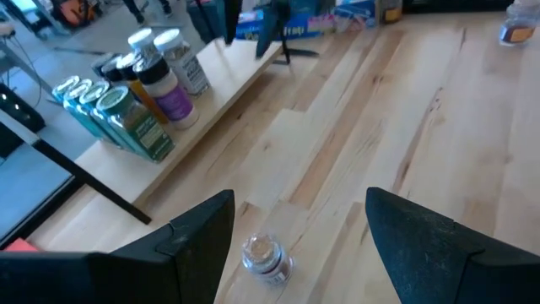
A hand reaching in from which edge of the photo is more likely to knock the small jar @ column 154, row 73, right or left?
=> left
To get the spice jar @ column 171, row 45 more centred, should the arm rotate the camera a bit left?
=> yes
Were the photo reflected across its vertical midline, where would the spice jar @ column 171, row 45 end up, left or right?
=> right
